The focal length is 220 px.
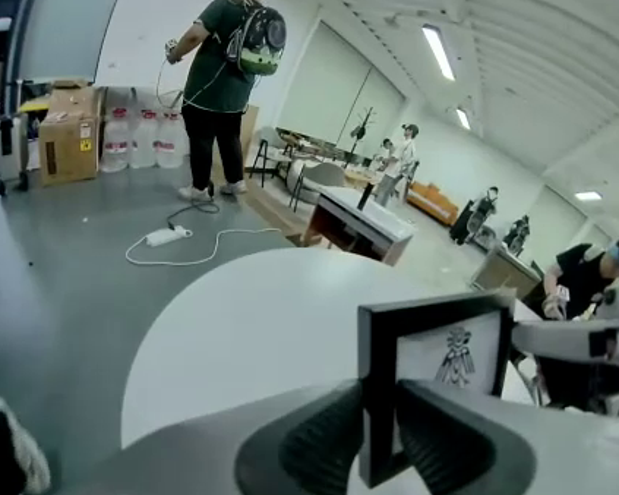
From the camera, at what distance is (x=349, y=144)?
484.2 cm

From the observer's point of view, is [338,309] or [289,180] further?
[289,180]

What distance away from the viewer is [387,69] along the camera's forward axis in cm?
381.8

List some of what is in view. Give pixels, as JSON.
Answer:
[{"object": "backpack", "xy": [234, 44]}]

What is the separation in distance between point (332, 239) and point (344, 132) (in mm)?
3854

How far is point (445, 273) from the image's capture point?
2.95m

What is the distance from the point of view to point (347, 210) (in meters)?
1.29

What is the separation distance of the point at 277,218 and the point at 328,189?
83.4cm

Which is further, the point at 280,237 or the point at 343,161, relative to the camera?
the point at 343,161

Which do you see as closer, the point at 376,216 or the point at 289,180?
the point at 376,216

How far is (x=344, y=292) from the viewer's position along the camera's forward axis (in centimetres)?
32.3

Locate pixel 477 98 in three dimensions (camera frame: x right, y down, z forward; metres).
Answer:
(2.746, -2.813, 2.823)

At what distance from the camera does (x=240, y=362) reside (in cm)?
20.0

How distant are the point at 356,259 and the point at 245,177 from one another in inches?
127.00

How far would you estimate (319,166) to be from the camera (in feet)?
7.53

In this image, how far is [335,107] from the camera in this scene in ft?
13.13

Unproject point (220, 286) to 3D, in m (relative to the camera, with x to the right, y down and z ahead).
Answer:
(-0.107, 0.044, 0.266)

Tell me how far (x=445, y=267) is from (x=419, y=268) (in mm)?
731
